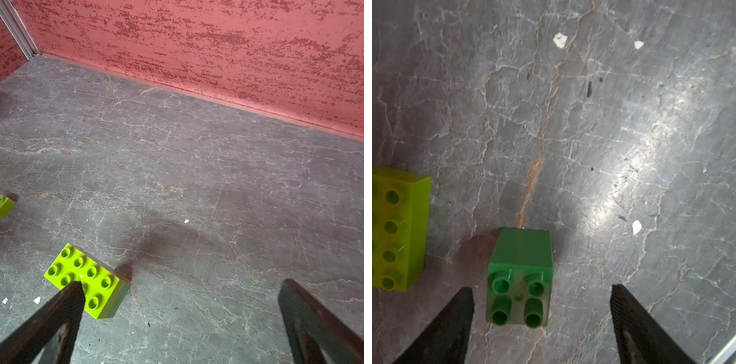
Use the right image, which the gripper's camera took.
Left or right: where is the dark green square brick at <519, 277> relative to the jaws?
Easy: left.
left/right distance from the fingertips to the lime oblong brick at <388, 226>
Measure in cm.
It's 8.3 centimetres left.
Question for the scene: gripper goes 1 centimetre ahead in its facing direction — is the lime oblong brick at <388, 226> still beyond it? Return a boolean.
True
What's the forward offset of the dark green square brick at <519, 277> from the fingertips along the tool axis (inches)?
About 0.2 inches, forward only.
